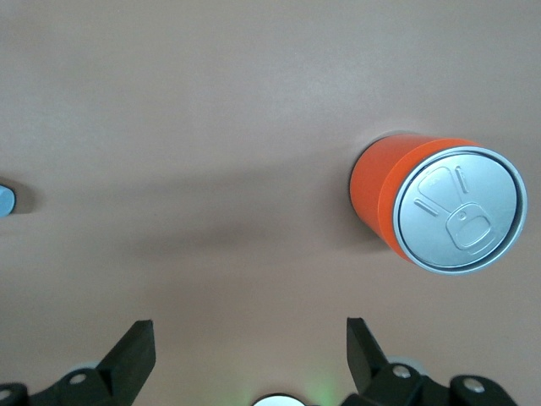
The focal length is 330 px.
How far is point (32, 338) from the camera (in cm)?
68.7
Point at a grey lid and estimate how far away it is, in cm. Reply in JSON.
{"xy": [459, 215], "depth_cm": 39.8}
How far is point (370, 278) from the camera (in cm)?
64.6
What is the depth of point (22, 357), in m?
0.699
